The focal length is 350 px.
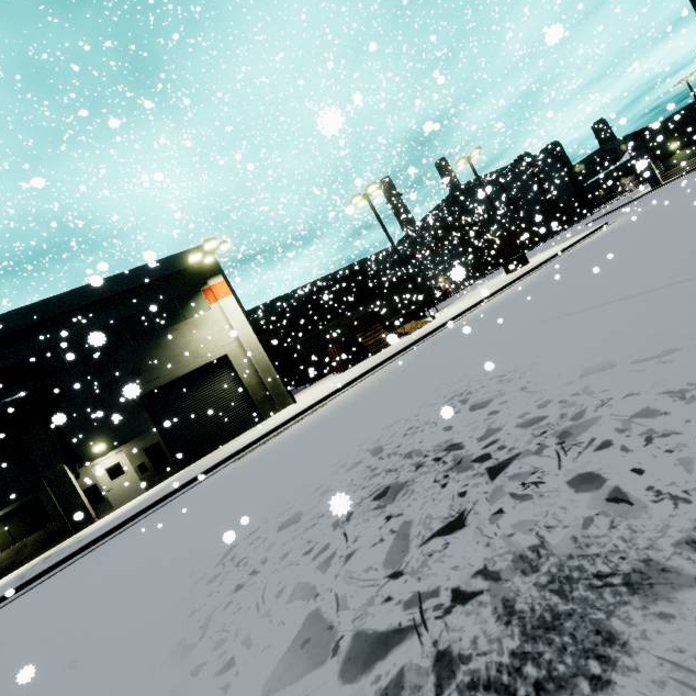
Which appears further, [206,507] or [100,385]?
[100,385]

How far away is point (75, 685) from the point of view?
4.03m

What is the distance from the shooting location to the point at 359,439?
290 inches

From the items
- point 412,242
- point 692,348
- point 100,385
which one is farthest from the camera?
point 412,242

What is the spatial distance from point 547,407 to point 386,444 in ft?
8.98

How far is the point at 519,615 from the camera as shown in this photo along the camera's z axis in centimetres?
210

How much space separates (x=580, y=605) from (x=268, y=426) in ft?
49.5

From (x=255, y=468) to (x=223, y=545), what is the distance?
4.51 metres

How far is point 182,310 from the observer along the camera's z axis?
20.3 m

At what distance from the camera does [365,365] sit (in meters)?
19.6

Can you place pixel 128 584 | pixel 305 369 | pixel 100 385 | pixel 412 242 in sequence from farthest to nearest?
pixel 412 242, pixel 305 369, pixel 100 385, pixel 128 584

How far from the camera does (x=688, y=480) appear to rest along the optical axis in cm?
237

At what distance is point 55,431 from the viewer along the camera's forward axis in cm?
1692

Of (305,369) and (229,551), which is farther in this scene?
(305,369)

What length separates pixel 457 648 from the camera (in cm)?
211

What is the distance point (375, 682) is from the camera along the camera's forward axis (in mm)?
2188

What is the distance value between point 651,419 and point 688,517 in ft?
4.16

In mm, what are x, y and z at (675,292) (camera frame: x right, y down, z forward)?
(5391, -909, 5805)

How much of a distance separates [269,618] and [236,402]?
1821cm

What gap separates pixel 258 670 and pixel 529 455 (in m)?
3.06

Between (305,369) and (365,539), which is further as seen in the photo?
(305,369)

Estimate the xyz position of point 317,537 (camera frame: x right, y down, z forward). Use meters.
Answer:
(-0.38, 2.33, 4.32)

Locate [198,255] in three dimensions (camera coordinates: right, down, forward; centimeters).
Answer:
(-818, -504, 1908)
